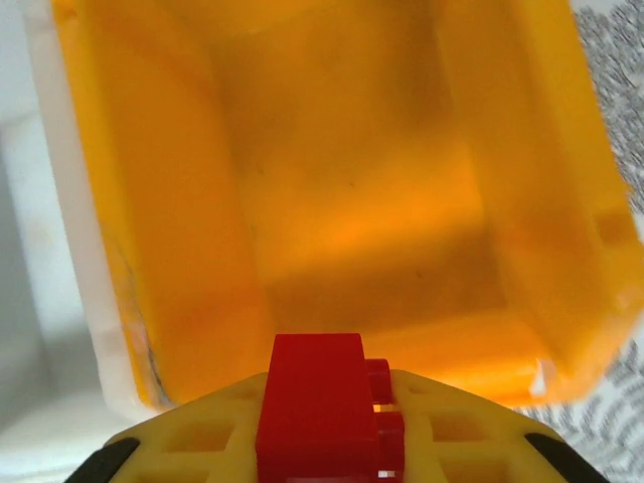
the orange tray near [161, 201] camera depth (centimeters) = 11.7
relative depth the spot at [349, 239] wrt the spot at [162, 407] (centimeters) = 6.7
viewer distance to the spot at [135, 361] (centimeters) = 10.1
the spot at [78, 193] distance to camera (centimeters) = 10.4
depth to the spot at [609, 53] (centimeters) = 15.0
